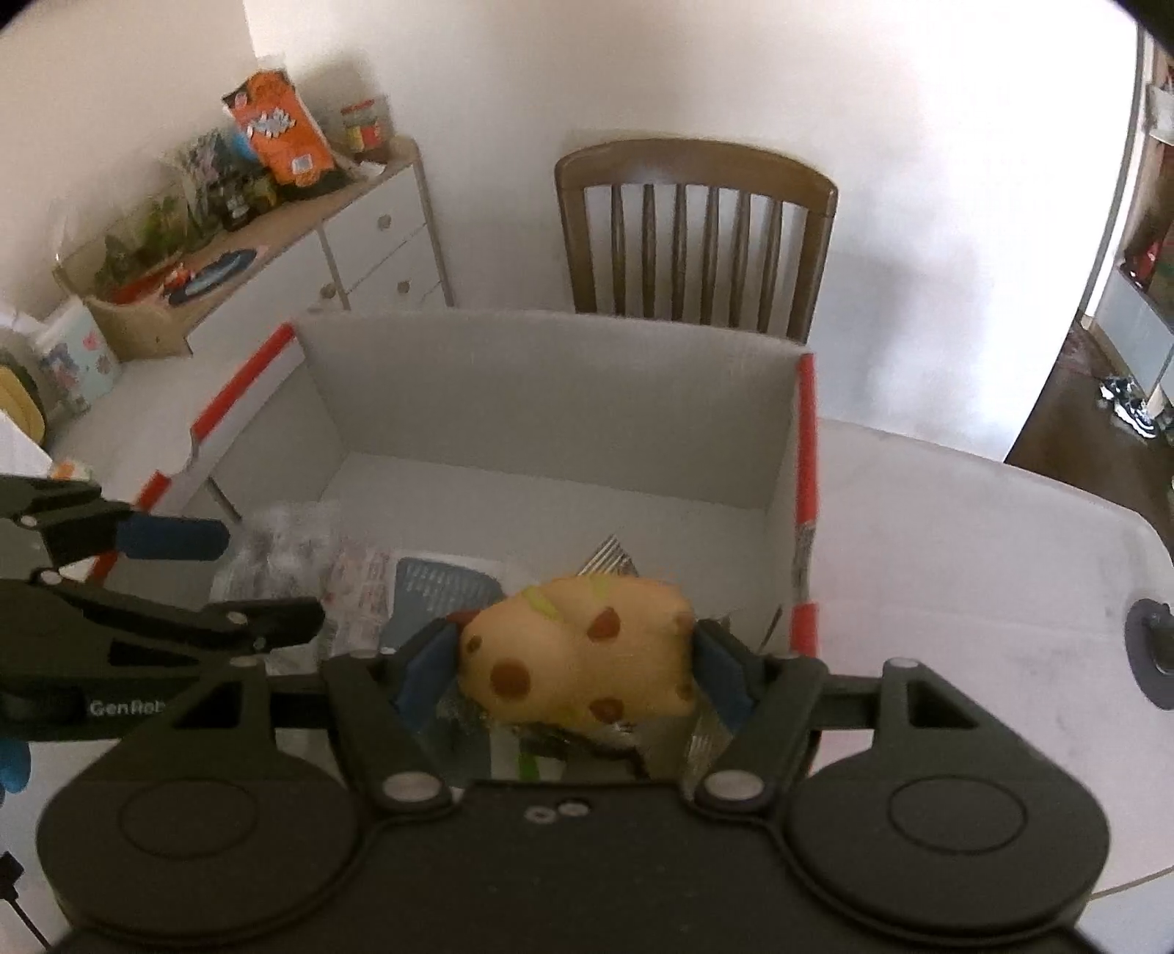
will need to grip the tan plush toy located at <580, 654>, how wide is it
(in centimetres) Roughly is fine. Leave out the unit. 4
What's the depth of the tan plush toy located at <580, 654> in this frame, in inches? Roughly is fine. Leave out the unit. 5
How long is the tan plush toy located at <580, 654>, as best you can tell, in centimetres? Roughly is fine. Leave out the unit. 6
